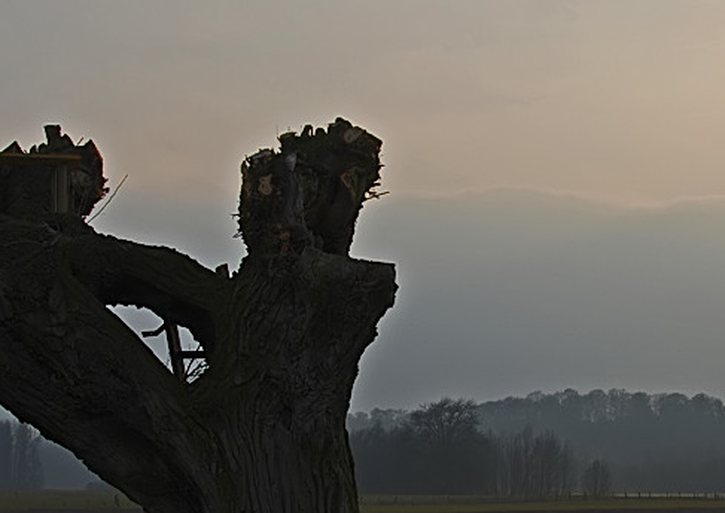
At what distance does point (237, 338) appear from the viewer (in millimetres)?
12155

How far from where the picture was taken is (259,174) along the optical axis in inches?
488

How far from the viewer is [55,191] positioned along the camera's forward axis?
13.4 meters

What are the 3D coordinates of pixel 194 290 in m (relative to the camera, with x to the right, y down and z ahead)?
(-1.82, 0.39, 12.88)

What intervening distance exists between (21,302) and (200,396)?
6.52 ft

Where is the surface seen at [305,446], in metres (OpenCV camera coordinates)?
(-0.57, 1.95, 11.80)

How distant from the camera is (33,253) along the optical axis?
477 inches

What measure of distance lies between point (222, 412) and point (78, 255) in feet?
7.65

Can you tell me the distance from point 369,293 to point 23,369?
3678 mm

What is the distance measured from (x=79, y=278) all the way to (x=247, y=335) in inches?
79.8

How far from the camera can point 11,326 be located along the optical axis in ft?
39.2

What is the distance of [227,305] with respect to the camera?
12532mm

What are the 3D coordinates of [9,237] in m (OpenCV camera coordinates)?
(-3.58, -0.18, 12.26)

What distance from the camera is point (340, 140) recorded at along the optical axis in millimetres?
12799

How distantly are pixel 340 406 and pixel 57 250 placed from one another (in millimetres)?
3314

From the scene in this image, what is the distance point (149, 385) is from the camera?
12.1m

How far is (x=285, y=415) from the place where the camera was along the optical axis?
11.8 metres

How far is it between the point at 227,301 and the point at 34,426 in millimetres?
2457
